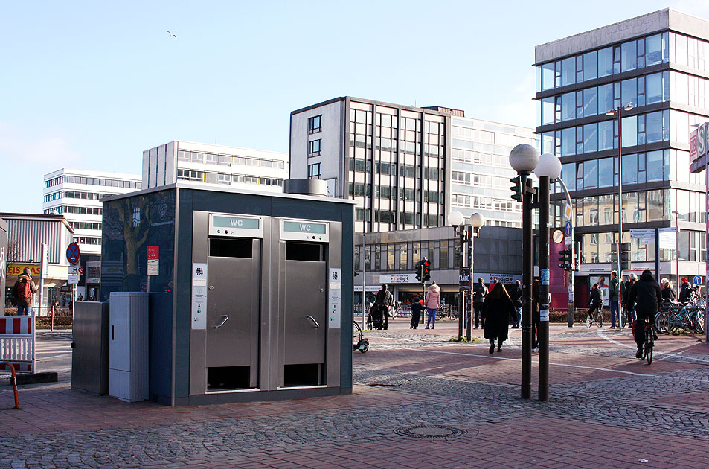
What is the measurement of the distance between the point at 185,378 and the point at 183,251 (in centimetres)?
157

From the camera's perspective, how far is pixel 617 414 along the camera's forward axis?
31.3 feet

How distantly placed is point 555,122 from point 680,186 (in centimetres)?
1280

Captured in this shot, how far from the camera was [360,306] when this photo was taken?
63062 millimetres

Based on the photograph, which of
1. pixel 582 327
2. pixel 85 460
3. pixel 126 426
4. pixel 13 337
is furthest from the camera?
pixel 582 327

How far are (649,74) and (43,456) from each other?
203 feet

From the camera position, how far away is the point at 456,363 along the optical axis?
16.0 metres

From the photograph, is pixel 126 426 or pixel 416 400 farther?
pixel 416 400

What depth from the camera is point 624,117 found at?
205 feet

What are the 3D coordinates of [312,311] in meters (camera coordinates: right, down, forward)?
(-0.58, 1.07, 10.92)

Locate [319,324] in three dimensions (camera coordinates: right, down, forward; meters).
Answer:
(-0.49, 1.26, 10.97)

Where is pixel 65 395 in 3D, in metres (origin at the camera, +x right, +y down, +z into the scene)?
(-3.87, 2.16, 10.48)

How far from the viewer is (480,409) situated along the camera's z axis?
980 cm

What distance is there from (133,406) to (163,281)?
61.9 inches

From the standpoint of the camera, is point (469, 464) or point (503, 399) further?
point (503, 399)

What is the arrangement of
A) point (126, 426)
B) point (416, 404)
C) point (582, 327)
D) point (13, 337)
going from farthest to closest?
point (582, 327) > point (13, 337) > point (416, 404) > point (126, 426)

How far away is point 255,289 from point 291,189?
1707mm

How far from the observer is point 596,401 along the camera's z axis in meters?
10.7

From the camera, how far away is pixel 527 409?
991 cm

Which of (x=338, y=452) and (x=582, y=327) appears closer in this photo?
(x=338, y=452)

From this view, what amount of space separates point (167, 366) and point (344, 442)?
3141 mm

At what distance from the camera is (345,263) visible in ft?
37.1

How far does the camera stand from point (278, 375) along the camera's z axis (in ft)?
34.3
